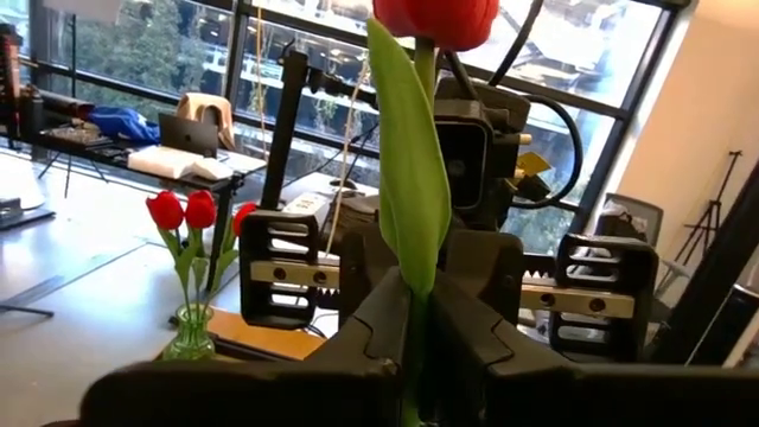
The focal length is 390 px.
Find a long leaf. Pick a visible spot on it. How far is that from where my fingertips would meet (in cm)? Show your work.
Where the fingertips would meet: pixel (418, 284), depth ≈ 11.0 cm
Long leaf: pixel (408, 178), depth ≈ 9.1 cm
Ahead = object depth - fingertip depth = 9.1 - 11.0 = -1.9 cm
Right of the fingertips ≈ -0.4 cm
Down from the fingertips ≈ -2.8 cm
Total distance = sqrt(ahead^2 + right^2 + down^2) = sqrt((-1.9)^2 + (-0.4)^2 + (-2.8)^2) = 3.4 cm
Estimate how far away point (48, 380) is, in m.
1.430
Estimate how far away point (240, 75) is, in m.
3.139
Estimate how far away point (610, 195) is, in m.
2.607
